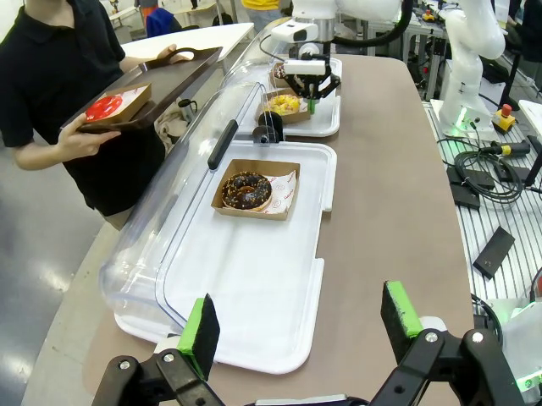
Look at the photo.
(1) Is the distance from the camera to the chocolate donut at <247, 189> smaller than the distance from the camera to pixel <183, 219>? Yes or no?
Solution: no
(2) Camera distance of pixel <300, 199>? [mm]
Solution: 565 mm
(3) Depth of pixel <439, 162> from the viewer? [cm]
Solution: 60.6 cm
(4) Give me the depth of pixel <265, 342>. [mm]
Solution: 398 mm
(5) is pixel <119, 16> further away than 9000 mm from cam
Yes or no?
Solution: no
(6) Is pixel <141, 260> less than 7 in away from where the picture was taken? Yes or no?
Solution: no
